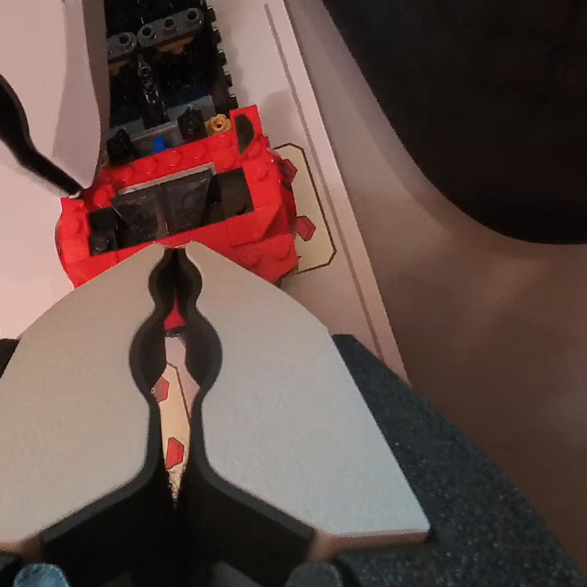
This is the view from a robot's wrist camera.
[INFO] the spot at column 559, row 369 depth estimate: 18 cm
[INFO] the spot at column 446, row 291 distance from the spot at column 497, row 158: 4 cm
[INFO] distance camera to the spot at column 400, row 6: 17 cm
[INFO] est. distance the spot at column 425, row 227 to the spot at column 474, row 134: 3 cm
